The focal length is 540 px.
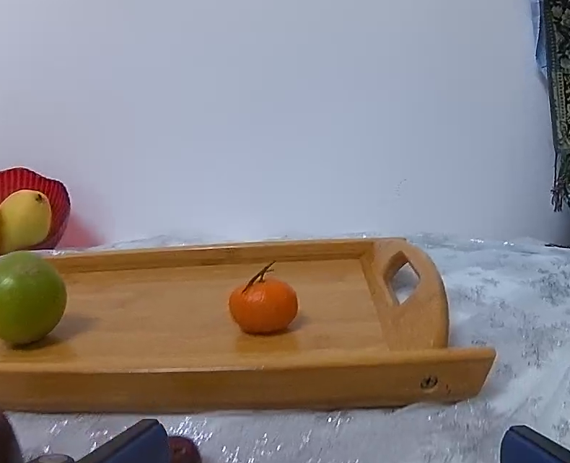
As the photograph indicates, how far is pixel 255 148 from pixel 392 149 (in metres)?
0.197

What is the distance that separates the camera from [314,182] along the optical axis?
0.776 m

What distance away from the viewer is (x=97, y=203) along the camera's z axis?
2.598ft

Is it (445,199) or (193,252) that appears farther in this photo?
(445,199)

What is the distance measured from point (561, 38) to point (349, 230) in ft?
1.425

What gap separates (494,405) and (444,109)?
0.594m

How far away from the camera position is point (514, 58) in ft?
2.392

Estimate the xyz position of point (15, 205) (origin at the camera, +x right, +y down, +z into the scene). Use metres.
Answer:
(-0.327, -0.039, 0.596)

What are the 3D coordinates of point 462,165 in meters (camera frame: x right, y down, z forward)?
(0.259, -0.102, 0.763)

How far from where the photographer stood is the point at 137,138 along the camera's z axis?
30.42 inches

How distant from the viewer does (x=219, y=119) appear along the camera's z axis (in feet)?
2.508

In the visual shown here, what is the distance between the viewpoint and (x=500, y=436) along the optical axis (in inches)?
8.23

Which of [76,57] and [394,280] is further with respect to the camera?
[76,57]

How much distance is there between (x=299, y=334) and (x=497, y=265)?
0.268 m

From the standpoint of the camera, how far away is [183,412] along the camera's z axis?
24.1 cm

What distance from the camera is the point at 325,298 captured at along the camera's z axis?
1.227ft

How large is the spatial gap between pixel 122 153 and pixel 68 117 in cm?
10.9

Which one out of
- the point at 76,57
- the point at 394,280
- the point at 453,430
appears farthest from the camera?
the point at 76,57

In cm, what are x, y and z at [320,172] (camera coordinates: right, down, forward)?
(5.1, -8.6, 77.4)

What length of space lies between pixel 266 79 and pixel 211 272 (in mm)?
387

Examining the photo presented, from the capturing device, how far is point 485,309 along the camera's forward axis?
0.354 m

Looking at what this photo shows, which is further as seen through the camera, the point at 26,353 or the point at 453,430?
the point at 26,353

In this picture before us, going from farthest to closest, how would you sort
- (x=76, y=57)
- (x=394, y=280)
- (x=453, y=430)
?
(x=76, y=57) → (x=394, y=280) → (x=453, y=430)
